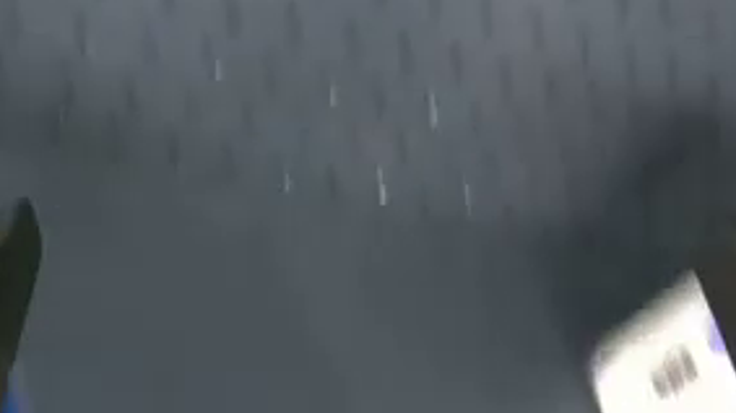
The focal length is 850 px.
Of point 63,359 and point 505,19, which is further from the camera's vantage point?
point 505,19

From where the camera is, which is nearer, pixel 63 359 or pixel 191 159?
pixel 63 359

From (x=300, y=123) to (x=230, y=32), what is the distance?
5.8 cm

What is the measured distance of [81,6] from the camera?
1.034 ft

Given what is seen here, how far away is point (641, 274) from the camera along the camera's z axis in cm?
47.9

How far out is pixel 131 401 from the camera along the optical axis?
0.280 m

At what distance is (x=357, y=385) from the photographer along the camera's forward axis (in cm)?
33.2

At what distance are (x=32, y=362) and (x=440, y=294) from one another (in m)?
0.189

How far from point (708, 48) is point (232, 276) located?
0.800 feet

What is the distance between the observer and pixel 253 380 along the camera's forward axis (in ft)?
1.014

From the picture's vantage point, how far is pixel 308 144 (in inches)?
15.28

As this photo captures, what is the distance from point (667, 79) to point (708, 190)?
0.320 ft

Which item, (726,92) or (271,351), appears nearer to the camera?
(271,351)

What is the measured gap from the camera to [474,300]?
15.79 inches

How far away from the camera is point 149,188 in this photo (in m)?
0.358

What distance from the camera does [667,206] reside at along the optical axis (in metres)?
0.483

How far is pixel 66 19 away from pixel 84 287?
101 mm

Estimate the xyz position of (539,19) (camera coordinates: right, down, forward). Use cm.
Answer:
(7.2, -7.9, 37.2)

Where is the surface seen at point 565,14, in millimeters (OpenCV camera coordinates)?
(83, -81, 374)

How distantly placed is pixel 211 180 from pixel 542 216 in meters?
0.182

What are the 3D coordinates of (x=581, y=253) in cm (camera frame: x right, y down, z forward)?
(11.4, 2.6, 46.7)
